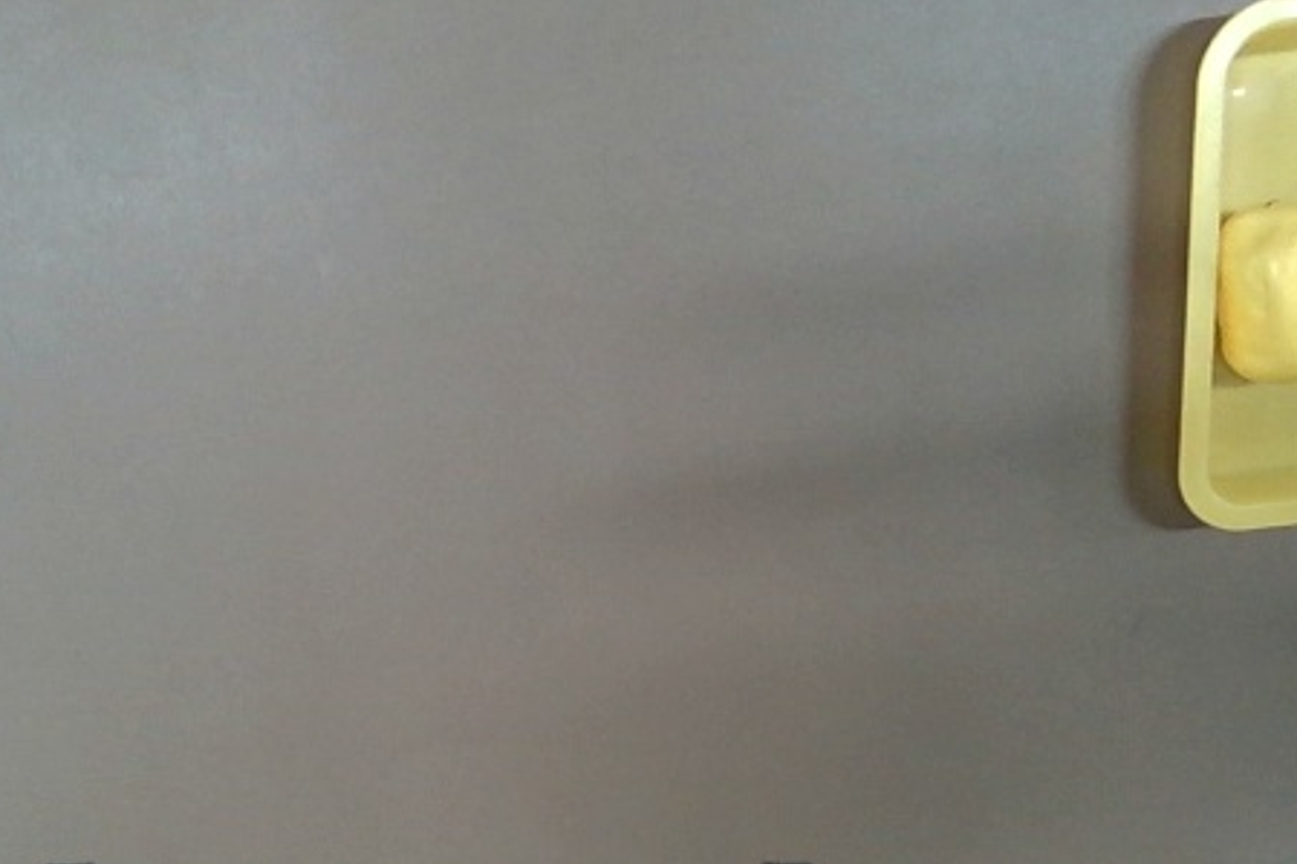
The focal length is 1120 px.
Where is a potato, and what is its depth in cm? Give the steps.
Pixel: (1286, 293)
Opposite edges: (1291, 206), (1291, 379)
Apparent span = 379 - 206 = 173 px
True span ~ 8.4 cm
Depth = focal length * true span / apparent span = 1120 * 8.4 / 173 = 54.4 cm
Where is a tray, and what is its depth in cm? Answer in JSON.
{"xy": [1206, 241], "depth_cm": 54.6}
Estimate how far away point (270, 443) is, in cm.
59.4
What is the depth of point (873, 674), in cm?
61.8
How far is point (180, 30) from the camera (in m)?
0.55
